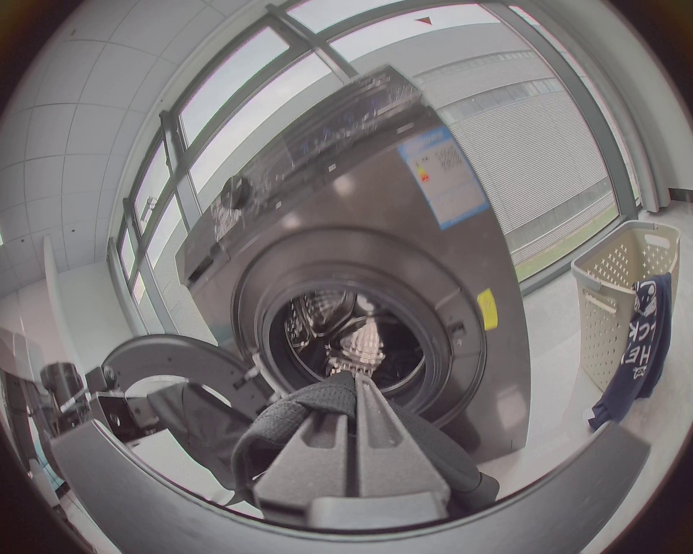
Operator: From this vantage point, how far off is the point at (249, 348)? Reply in plain English.
Robot: From the viewpoint of this photo, the point at (249, 348) is 14.4 inches away.
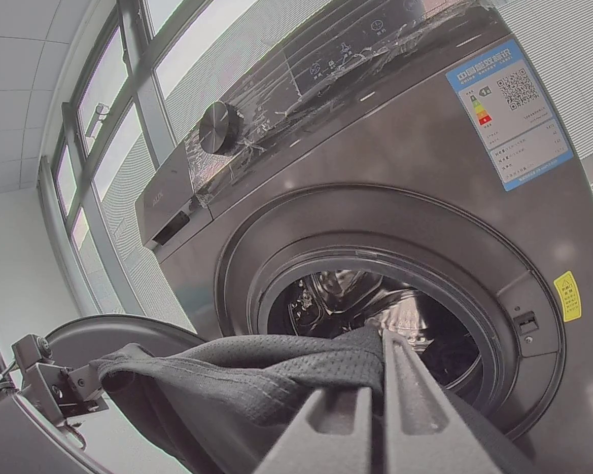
Operator: From this vantage point, how far off is the point at (513, 74)? Reply in plain English.
Robot: From the viewpoint of this photo, the point at (513, 74) is 5.2 inches away.
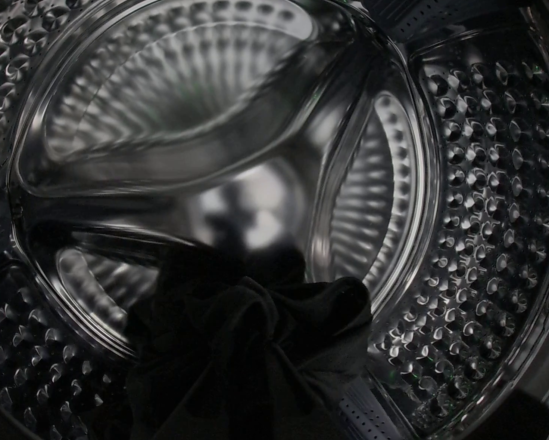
Operator: From this vantage point, how far off is the point at (393, 136)? Reply in plain English.
Robot: From the viewpoint of this photo, the point at (393, 136) is 8.3 inches away.
